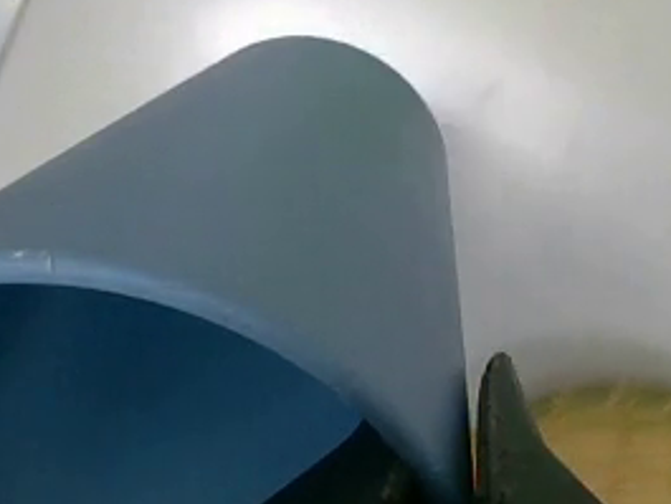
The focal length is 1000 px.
### Please tell me the depth of pixel (462, 474) as seen from the camera. In cm, please. Round it.
11 centimeters

### Please tell me the depth of pixel (64, 462) as seen from the camera. In cm, please. Round it.
16 centimeters

### Please tell me the depth of pixel (563, 322) as seen from the camera. In cm, please. Round it.
39 centimeters

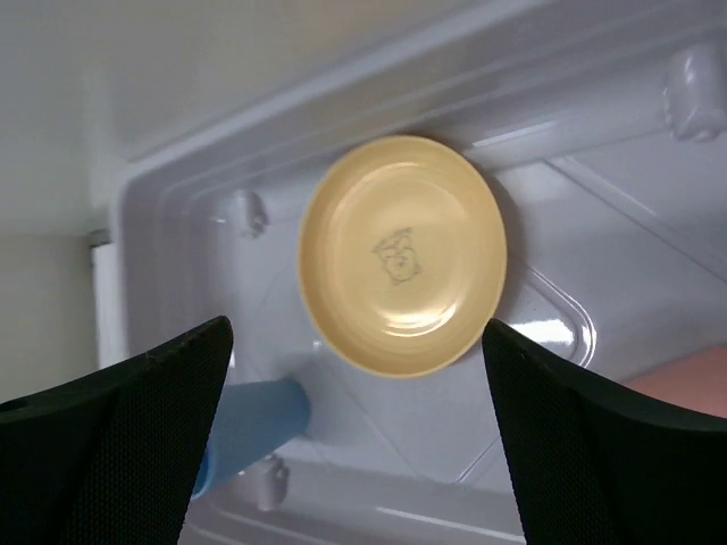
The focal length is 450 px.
### Please tell me the depth of pixel (52, 285) as seen from the camera. In cm, please. Round it.
72 centimeters

### Please tell me the depth of pixel (294, 335) as seen from the camera. In cm, please. Round it.
46 centimeters

### Please tell me the depth of pixel (210, 182) as seen from the camera. In cm, please. Round it.
46 centimeters

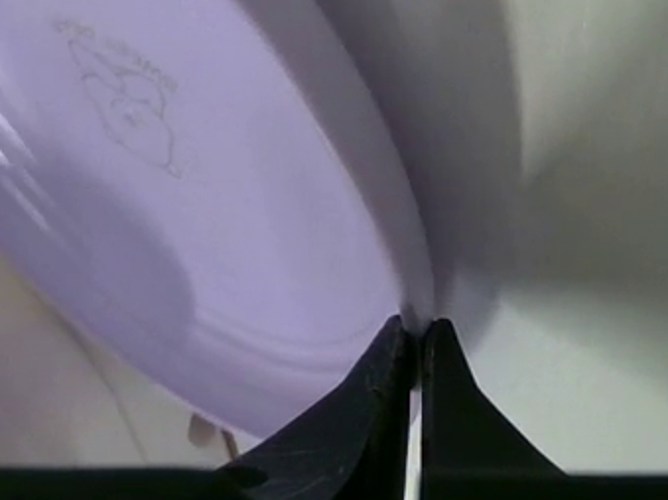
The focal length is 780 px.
### Please tell me the depth of pixel (227, 418) as seen from the camera. In cm, please. Round it.
23 centimeters

### Please tell me the depth of pixel (408, 12) as seen from the camera. In cm, please. Round it.
13 centimeters

### Please tell me the depth of pixel (261, 81) as seen from the camera. In cm, please. Round it.
14 centimeters

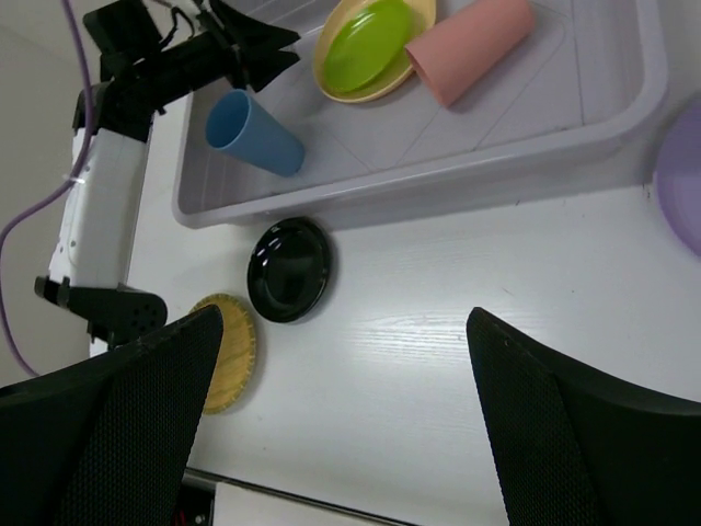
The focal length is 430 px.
### Please tell me the depth of pixel (480, 376) as seen from the camera. In cm, please. Round it.
13 centimeters

### Please tell me the depth of pixel (406, 27) as seen from the camera. In cm, please. Round it.
57 centimeters

### Please tell me the depth of pixel (595, 45) as seen from the camera. In cm, please. Round it.
45 centimeters

